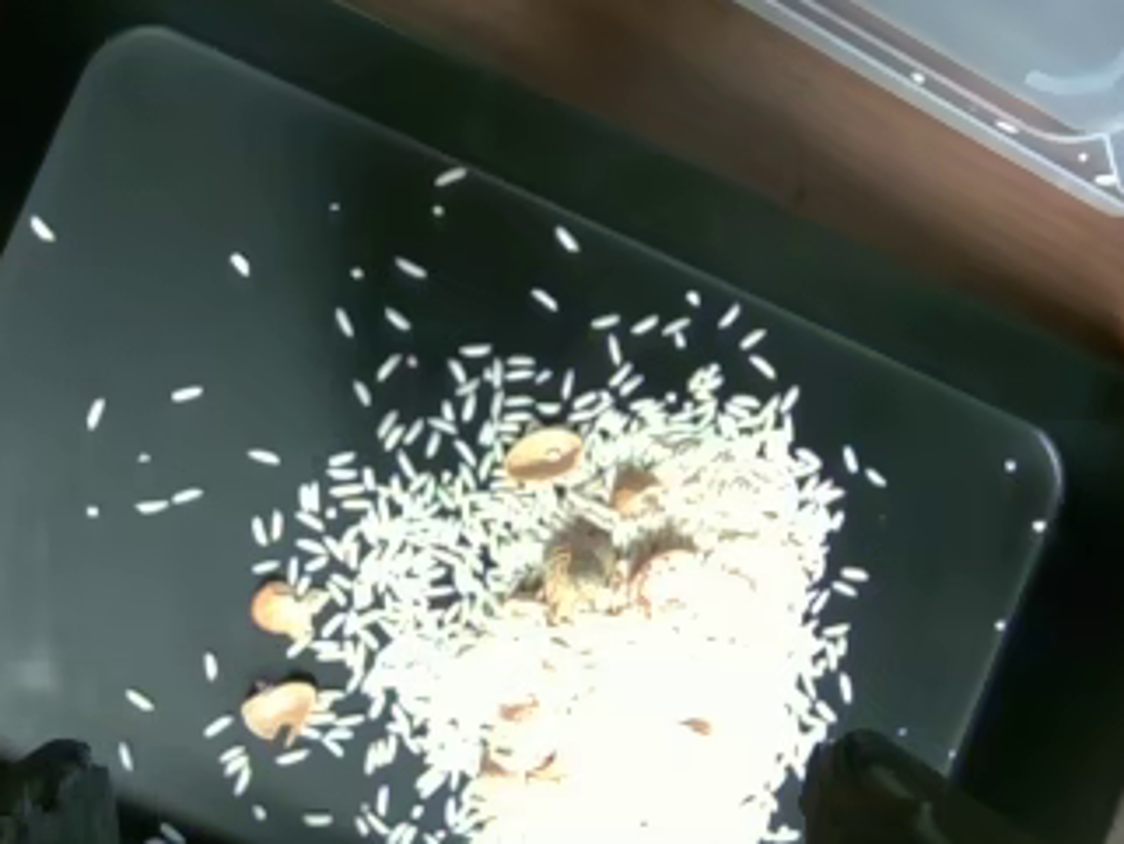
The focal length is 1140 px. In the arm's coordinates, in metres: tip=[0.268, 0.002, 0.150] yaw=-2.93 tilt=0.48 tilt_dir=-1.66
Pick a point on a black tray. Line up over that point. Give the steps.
Black tray: at (187, 113)
Where the gripper would land: (335, 549)
Offset right in the picture: about -0.033 m
Offset up in the picture: about 0.094 m
Picture right, in the arm's axes = (cos(yaw), sin(yaw)) = (cos(-2.93), sin(-2.93)) = (-0.978, -0.210)
Picture up, in the arm's axes = (-sin(yaw), cos(yaw)) = (0.210, -0.978)
Move = offset right * picture right + offset up * picture up = -0.033 * (-0.978, -0.210) + 0.094 * (0.210, -0.978) = (0.052, -0.085) m
New position = tip + move = (0.268, 0.002) + (0.052, -0.085) = (0.320, -0.083) m
Distance to move = sqrt(0.052^2 + (-0.085)^2) = 0.100 m
Lined up before the move (within 0.02 m)? 0.100 >= 0.02, so no
